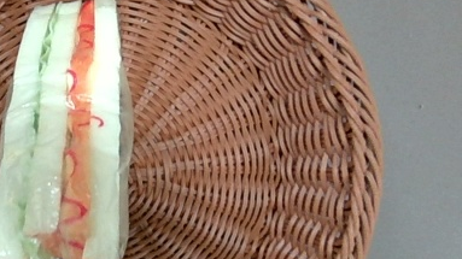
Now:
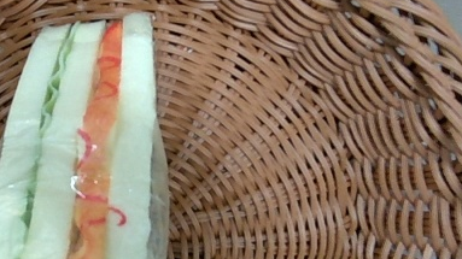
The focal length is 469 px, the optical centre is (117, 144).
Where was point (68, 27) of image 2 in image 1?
[53, 5]
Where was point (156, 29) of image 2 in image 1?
[119, 6]
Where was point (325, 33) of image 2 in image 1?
[239, 1]
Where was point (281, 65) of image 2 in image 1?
[214, 30]
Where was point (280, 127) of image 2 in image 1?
[215, 75]
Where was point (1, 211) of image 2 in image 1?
[17, 121]
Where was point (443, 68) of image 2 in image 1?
[318, 20]
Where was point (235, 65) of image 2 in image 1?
[180, 31]
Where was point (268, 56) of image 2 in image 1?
[203, 23]
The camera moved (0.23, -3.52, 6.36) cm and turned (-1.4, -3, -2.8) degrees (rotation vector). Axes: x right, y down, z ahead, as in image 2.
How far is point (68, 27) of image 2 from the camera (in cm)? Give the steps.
Match in image 1: (53, 5)
Lens distortion: small
Without the rotation = (53, 5) rotated by (1.4, 3, 2.8) degrees = (85, -9)
Disparity in y = -9 - 27 = -36 px
Pixels from centre = -9 - 144 = -153 px
Depth = (focal length * move down - pixels from centre * move ahead) / disparity = (469 * (-3.52) - (-153) * 6.36) / (-36) = (-1650.88 - (-973.08)) / (-36) = -677.8 / (-36) = 18.8 cm
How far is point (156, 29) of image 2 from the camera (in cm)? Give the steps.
Match in image 1: (119, 6)
Lens distortion: small
Without the rotation = (119, 6) rotated by (1.4, 3, 2.8) degrees = (151, -6)
Disparity in y = -6 - 29 = -35 px
Pixels from centre = -6 - 144 = -150 px
Depth = (focal length * move down - pixels from centre * move ahead) / disparity = (469 * (-3.52) - (-150) * 6.36) / (-35) = (-1650.88 - (-954)) / (-35) = -696.88 / (-35) = 19.9 cm
